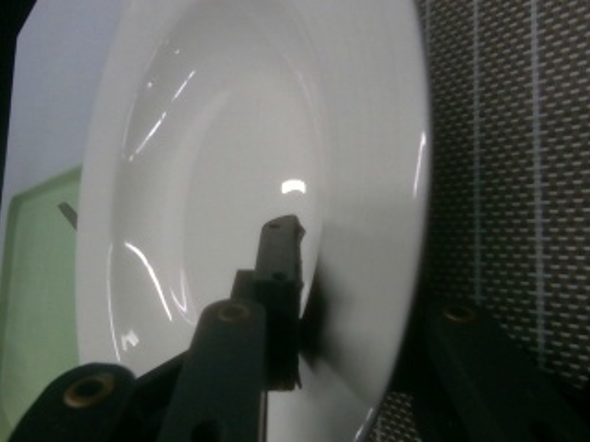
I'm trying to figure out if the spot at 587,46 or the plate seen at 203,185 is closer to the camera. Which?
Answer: the spot at 587,46
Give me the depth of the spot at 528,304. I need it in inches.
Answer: around 3.9in
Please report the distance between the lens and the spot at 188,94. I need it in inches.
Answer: around 7.3in
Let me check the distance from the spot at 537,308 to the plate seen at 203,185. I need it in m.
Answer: around 0.140m
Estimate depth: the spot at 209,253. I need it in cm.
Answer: around 18.1cm
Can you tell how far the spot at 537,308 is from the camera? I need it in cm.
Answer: around 9.7cm
